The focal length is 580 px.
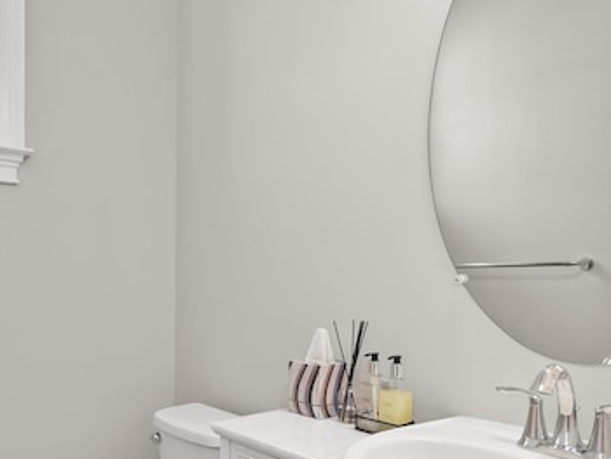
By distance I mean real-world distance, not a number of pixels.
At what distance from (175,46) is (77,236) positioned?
831 millimetres

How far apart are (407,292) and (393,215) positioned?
189 millimetres

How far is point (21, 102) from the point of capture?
1747mm

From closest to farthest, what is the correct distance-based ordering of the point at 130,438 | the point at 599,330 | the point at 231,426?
the point at 599,330 → the point at 231,426 → the point at 130,438

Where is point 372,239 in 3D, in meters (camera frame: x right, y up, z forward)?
(0.16, -0.03, 1.49)

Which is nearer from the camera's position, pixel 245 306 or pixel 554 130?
pixel 554 130

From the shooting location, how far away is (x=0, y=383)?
166cm

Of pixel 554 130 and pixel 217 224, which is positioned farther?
pixel 217 224

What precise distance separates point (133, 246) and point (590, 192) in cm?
144

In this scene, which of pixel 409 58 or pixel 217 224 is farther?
pixel 217 224

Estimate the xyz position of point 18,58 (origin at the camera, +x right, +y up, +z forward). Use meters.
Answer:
(-0.91, 0.54, 1.75)

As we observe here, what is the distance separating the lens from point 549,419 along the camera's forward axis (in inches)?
45.4

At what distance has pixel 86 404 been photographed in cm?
185

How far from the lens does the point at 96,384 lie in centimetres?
189

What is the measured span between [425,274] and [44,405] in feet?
4.16

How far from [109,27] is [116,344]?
1.13m

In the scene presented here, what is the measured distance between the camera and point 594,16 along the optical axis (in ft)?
3.90

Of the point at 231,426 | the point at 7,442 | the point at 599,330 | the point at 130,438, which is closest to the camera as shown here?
the point at 599,330

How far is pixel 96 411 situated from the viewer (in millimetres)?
1879

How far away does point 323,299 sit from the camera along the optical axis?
1588mm

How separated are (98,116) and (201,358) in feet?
3.05

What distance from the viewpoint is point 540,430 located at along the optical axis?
1.06m

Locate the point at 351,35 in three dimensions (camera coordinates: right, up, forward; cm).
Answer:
(11, 49, 157)
